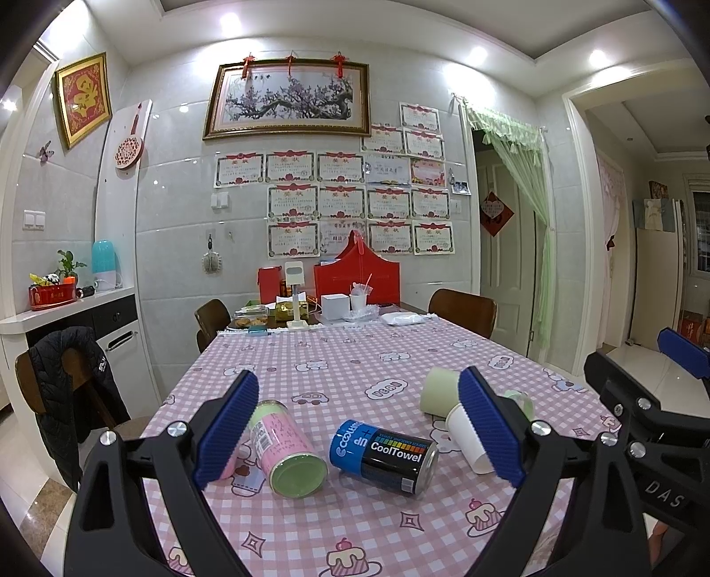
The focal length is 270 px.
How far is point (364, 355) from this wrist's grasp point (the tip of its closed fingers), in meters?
0.584

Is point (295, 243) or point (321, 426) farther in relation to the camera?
point (295, 243)

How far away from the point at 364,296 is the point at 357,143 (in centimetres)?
93.1

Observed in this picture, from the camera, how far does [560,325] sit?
1913mm

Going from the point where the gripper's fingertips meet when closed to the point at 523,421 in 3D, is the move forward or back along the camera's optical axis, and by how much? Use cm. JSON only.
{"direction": "back", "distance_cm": 5.8}

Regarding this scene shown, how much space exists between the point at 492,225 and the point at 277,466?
2641 millimetres

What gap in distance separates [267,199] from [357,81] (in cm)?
96.5

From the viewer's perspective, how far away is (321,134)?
1.356 metres

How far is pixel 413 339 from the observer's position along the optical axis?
81.6 centimetres

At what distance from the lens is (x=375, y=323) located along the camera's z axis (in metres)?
1.009

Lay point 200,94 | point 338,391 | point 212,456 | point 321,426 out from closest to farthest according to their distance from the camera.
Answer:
1. point 212,456
2. point 321,426
3. point 338,391
4. point 200,94

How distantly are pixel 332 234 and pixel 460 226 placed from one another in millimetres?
834

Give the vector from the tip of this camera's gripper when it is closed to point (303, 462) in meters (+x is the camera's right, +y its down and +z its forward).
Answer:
(-0.055, 0.138, 0.114)

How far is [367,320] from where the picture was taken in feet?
3.350

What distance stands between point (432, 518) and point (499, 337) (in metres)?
2.571

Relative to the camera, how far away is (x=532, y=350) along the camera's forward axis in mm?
2135

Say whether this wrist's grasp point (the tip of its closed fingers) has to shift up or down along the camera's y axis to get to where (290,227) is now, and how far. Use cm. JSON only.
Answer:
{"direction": "up", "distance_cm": 40.8}

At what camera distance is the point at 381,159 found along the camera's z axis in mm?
1460

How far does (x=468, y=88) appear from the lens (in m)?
1.516

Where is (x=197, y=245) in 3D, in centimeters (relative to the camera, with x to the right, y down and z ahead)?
(-86.4, -27.9, 128.9)

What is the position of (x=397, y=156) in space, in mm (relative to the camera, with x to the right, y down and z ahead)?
(242, -839, 1479)

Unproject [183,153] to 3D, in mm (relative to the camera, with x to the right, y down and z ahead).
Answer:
(-995, -820, 1175)

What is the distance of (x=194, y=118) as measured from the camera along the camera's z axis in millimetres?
1145

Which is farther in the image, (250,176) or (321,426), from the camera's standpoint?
(250,176)

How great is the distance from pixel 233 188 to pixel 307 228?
0.478 metres

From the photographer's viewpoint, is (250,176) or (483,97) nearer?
(250,176)

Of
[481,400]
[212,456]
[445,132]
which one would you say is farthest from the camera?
[445,132]
